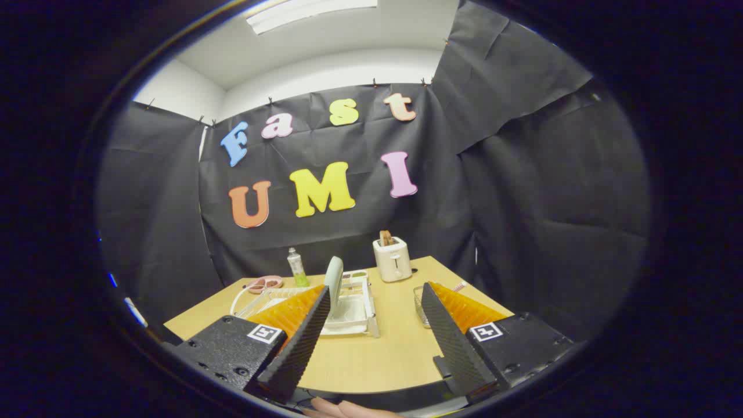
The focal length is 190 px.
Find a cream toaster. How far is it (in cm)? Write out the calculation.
Position in the image: (392, 259)
Edges: (376, 262), (408, 256)
Span in pixels = √((408 − 376)² + (262 − 256)²) = 33 px
Real span ≈ 12.9 cm
Depth = focal length × real span / span in pixels = 190 × 12.9 / 33 = 74.3 cm
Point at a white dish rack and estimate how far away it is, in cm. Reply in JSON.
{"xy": [354, 310], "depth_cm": 50.1}
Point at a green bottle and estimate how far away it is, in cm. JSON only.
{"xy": [298, 267], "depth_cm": 73.7}
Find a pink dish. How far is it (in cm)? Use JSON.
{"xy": [264, 284], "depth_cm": 77.5}
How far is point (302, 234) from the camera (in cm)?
100.1
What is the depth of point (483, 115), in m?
0.685
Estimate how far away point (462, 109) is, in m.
0.836
